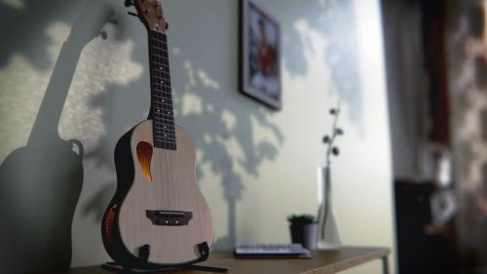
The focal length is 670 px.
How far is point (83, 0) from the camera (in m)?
1.461
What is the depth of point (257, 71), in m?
2.043
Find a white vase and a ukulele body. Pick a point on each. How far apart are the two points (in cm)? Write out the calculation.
White vase: at (326, 213), depth ≈ 195.0 cm
Ukulele body: at (155, 204), depth ≈ 128.2 cm
Gap across the image ≈ 42.1 cm
Depth gap = 195.0 - 128.2 = 66.8 cm
Straight-line distance = sqrt(gap across the image^2 + depth gap^2) = sqrt(42.1^2 + 66.8^2) = 79.0 cm
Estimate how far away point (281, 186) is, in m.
2.141
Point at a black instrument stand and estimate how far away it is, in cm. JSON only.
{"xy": [168, 267], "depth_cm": 128.3}
